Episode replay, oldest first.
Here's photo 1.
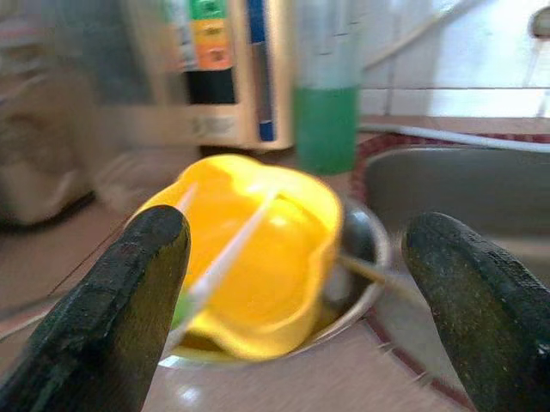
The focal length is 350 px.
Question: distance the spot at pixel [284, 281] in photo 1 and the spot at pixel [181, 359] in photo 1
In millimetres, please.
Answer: 64 mm.

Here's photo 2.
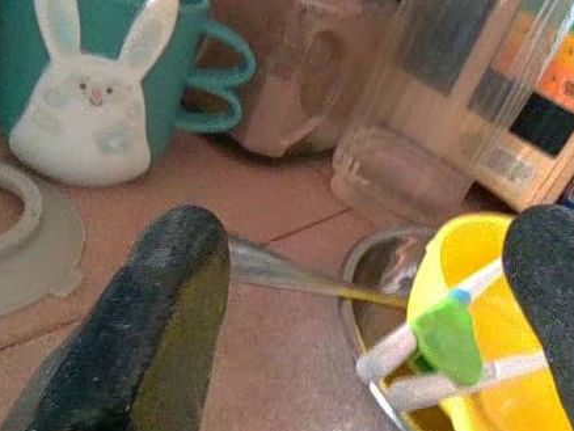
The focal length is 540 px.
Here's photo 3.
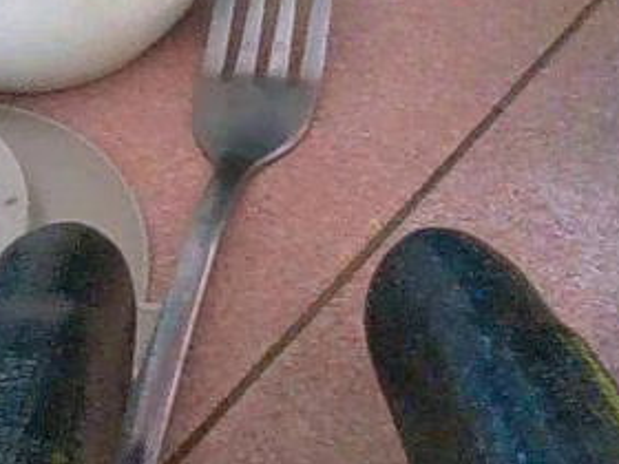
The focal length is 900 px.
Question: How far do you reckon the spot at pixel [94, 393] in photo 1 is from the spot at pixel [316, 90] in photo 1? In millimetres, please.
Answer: 279 mm.

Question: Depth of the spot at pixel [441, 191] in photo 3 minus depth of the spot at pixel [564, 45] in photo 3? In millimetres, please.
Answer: -24 mm.

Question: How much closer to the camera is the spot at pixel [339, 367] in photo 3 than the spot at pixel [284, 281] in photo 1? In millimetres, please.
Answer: 53 mm.

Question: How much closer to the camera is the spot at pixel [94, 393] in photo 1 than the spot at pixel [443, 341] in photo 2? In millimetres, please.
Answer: 100 mm.

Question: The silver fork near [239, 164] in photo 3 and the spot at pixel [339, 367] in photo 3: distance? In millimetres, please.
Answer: 44 mm.

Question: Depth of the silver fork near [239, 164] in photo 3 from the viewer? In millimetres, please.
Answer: 158 mm.

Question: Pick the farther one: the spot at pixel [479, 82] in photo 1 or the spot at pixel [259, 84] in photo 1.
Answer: The spot at pixel [479, 82] in photo 1.

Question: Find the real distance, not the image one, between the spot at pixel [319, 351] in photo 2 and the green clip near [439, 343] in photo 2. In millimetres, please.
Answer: 73 mm.

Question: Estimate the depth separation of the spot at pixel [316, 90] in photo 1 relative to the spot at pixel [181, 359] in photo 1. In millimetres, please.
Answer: 147 mm.

